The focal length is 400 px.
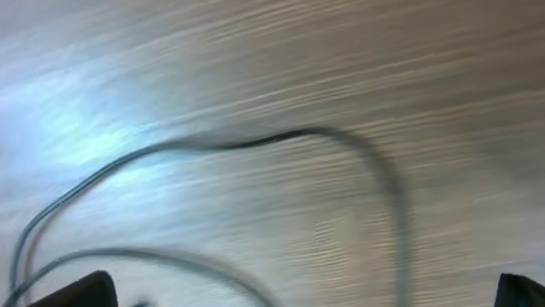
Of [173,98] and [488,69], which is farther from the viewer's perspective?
[173,98]

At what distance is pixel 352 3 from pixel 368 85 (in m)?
0.043

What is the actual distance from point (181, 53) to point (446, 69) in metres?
0.144

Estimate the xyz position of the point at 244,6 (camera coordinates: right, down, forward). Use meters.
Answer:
(-0.014, -0.079, 0.216)

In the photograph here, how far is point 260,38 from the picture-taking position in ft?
0.713

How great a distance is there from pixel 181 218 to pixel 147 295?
0.059 m

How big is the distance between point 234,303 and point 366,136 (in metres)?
0.132

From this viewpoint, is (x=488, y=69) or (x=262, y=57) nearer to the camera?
(x=488, y=69)

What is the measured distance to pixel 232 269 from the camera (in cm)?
24.7

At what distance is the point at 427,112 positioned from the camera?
20.2 cm

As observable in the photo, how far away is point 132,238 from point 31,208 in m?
0.072

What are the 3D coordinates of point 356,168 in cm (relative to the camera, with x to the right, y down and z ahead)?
(4.7, 0.8, 21.7)

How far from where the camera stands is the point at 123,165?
252 millimetres

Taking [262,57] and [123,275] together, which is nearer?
[262,57]

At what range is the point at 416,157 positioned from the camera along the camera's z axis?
20.8 centimetres

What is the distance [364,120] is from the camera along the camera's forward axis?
0.693 ft

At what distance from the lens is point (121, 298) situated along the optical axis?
27.1 centimetres

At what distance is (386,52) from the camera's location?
20.2 centimetres

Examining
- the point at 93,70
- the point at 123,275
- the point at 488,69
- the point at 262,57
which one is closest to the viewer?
the point at 488,69

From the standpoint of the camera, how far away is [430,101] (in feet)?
0.659

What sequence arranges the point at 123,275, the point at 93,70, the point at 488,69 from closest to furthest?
the point at 488,69
the point at 93,70
the point at 123,275

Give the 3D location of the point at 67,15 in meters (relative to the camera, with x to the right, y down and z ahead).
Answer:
(-0.119, -0.081, 0.243)

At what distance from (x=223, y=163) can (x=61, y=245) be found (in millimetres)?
128
